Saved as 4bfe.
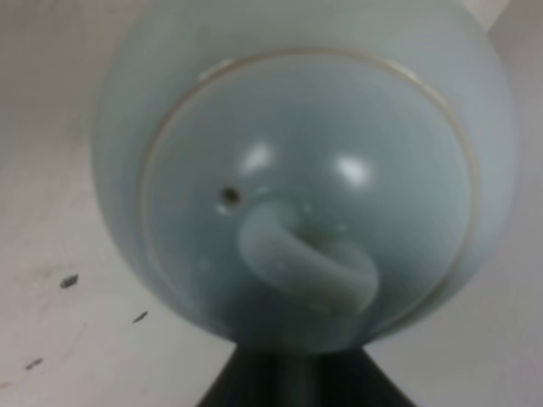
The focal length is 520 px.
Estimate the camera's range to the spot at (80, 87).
174 mm
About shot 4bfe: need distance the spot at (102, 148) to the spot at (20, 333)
130 mm
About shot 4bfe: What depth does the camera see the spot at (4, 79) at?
154 mm
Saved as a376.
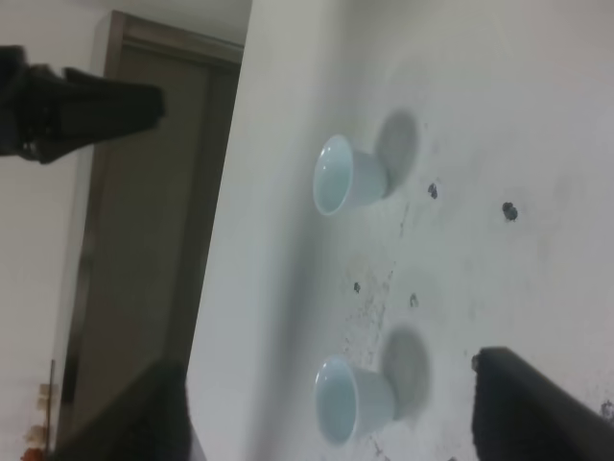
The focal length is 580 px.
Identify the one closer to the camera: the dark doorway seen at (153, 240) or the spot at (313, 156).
The spot at (313, 156)
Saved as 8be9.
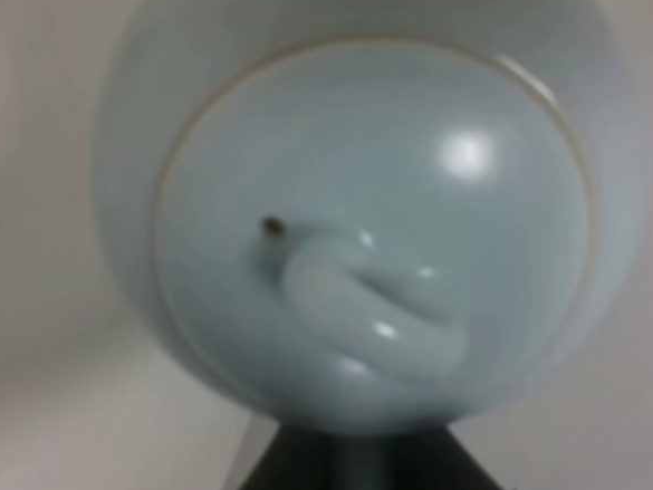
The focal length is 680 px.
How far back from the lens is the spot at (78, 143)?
152 mm
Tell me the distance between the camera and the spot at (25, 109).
137 mm
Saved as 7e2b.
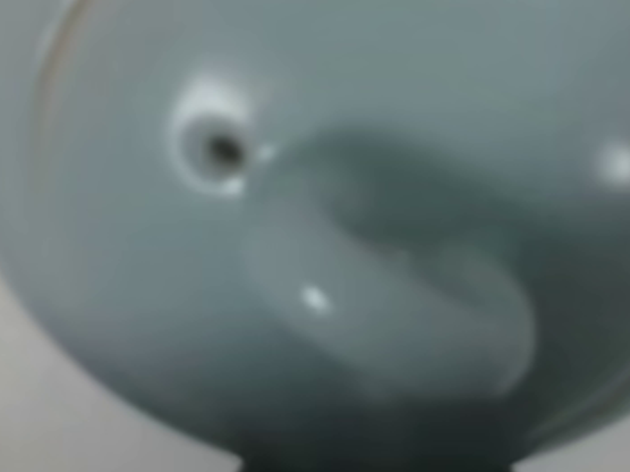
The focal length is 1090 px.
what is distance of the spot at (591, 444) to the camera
269 mm
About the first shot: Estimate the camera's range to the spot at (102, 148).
193 mm
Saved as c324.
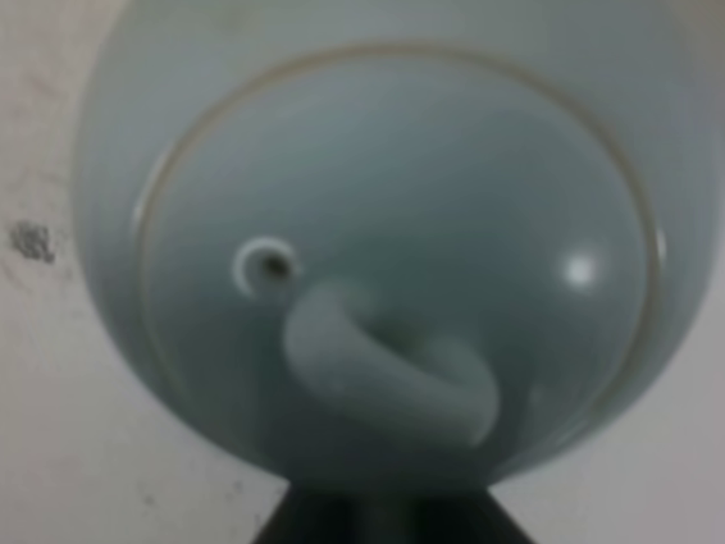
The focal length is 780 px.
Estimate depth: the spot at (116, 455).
184 mm
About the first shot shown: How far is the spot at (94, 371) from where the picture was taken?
366 mm
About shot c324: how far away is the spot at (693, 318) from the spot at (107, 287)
116 mm
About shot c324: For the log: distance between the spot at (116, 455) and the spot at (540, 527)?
100 mm
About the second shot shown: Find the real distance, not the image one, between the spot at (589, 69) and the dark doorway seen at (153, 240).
1436 mm
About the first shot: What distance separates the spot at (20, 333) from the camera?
266 mm
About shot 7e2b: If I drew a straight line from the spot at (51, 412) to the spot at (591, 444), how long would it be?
132 mm
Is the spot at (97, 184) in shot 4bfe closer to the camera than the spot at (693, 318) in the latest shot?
No
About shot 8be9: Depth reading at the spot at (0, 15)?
123 mm
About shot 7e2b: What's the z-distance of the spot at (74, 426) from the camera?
275 mm
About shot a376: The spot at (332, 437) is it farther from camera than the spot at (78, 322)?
No
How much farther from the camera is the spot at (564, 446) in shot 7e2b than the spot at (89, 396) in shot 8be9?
58 mm
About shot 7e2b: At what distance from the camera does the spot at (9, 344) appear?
269 mm
